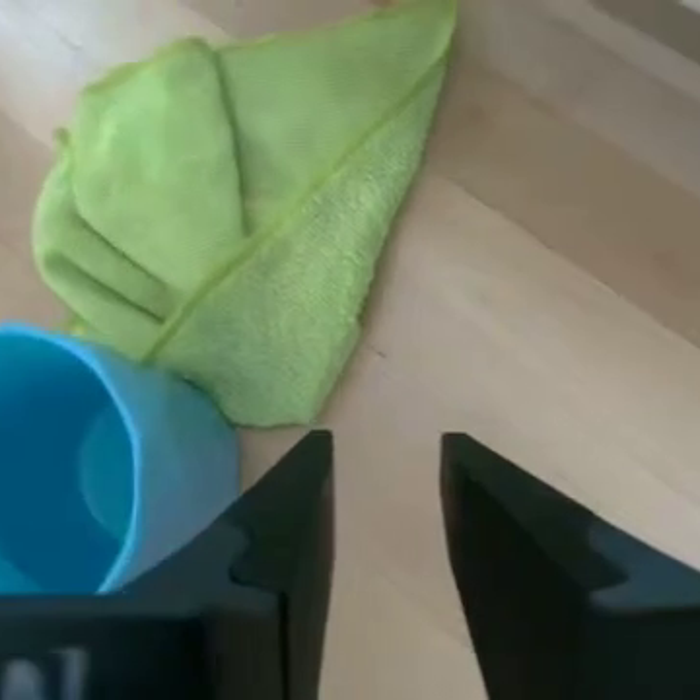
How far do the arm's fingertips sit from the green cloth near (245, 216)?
Approx. 6.6 in

